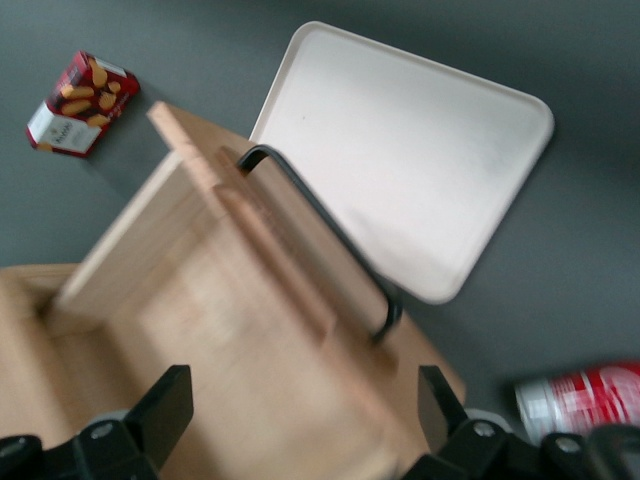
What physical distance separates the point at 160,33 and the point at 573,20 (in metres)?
0.641

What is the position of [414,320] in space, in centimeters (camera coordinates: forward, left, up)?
(50.4, -11.8, -10.5)

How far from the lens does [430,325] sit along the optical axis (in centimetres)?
49.5

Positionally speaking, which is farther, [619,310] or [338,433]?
[619,310]

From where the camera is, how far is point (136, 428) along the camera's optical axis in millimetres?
105

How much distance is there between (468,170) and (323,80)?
0.800 feet

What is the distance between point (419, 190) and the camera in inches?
19.64

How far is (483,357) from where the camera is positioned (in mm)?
468

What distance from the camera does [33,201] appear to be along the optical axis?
849mm

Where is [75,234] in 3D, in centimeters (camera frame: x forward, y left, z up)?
(78.8, 51.4, 1.3)

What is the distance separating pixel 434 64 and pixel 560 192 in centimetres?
22.0

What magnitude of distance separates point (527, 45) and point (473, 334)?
1.149 feet

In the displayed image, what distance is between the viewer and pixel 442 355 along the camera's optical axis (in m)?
0.488

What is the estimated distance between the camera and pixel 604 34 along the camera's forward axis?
1.368 feet

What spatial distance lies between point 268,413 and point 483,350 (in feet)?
0.910

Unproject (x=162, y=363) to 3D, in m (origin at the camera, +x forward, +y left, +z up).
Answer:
(0.386, 0.163, -0.124)

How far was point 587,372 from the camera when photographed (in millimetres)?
410

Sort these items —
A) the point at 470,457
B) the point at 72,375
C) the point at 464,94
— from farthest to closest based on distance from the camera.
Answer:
the point at 464,94
the point at 72,375
the point at 470,457

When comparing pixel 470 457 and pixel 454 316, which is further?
pixel 454 316

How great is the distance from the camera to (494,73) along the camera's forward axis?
462mm

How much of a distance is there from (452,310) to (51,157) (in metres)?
0.864

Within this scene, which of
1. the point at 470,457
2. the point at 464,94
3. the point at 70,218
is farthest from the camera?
the point at 70,218
